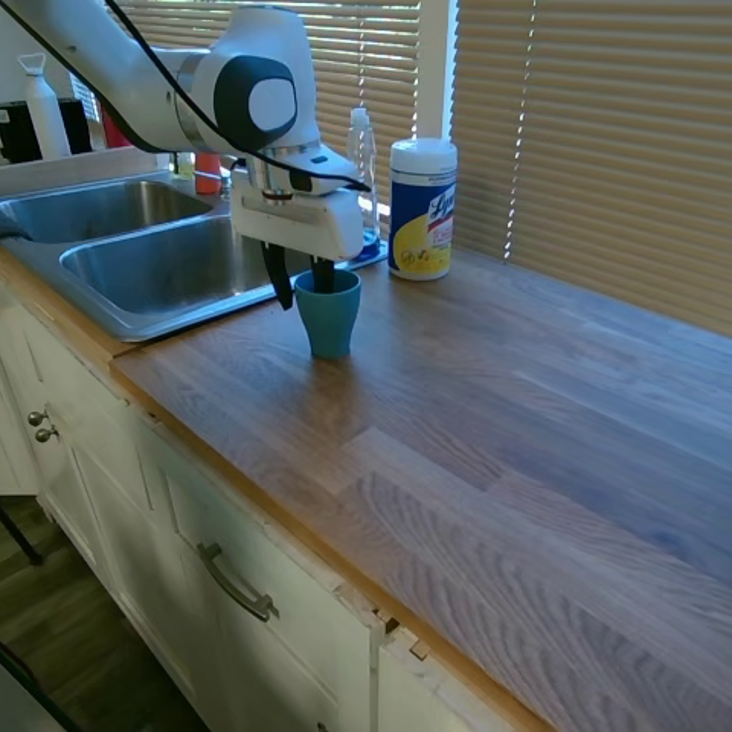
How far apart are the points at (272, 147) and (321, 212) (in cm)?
8.5
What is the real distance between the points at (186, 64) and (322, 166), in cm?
16.2
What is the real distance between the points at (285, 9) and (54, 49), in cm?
21.6
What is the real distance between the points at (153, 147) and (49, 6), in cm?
16.3
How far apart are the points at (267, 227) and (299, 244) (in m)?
0.056
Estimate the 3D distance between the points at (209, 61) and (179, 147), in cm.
9.4
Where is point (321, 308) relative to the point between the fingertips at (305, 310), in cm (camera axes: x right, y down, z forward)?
2.4, 0.2, -4.1
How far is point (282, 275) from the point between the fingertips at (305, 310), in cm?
5.5
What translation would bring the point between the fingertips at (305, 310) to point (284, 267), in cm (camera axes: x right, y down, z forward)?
-2.7, -5.5, -0.4
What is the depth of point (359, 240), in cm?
67.8
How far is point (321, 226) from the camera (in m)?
0.675
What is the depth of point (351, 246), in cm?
67.1
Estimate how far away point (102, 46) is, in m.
0.539
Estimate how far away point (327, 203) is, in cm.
64.4
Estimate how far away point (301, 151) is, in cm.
65.0
